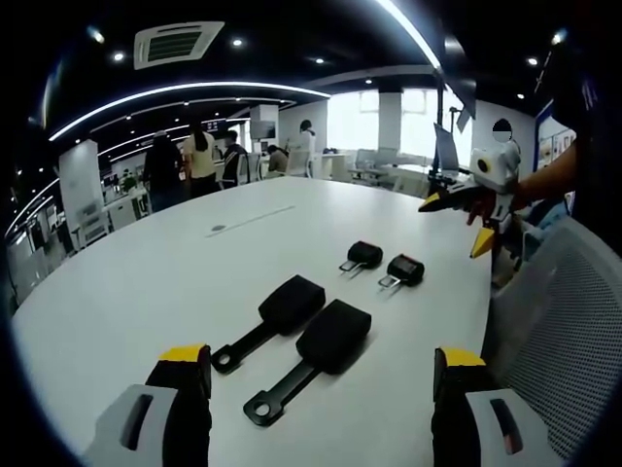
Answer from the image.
The image puts the spot at (434,253) at a depth of 0.360 metres.
The camera depth at the spot at (369,225) is 0.476 metres.
Between the spot at (394,299) and the spot at (195,376), the lens is nearest to the spot at (195,376).
Measured from the camera, the farther of the spot at (369,191) and the spot at (379,156) is the spot at (379,156).
The vector from the spot at (369,191) to the spot at (224,412) has a length of 0.814 metres.
The distance separating the spot at (369,225) and the spot at (434,253) is roughly 0.171 metres.
